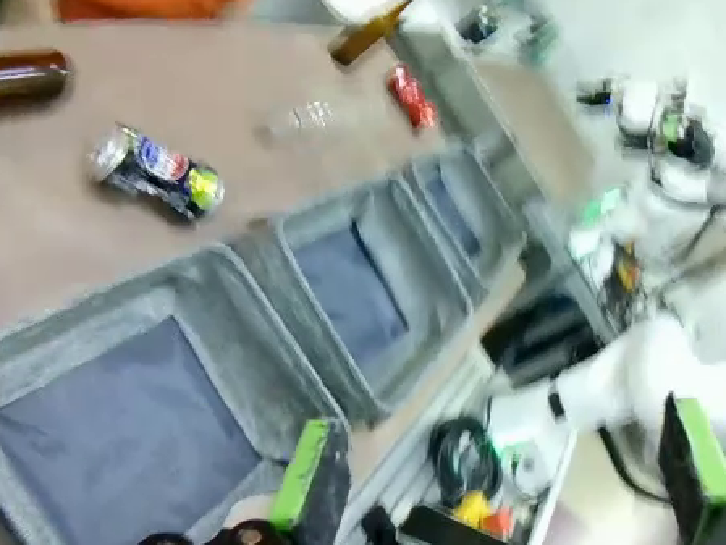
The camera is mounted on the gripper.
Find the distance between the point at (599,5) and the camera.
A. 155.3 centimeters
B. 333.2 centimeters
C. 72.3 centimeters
B
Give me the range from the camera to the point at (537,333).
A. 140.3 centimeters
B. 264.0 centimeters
B
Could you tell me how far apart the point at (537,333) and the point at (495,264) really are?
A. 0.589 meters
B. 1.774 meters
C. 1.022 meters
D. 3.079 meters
B
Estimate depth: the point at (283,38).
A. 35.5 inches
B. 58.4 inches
A
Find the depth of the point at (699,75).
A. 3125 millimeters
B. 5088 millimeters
A
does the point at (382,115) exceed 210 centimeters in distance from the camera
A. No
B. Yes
A
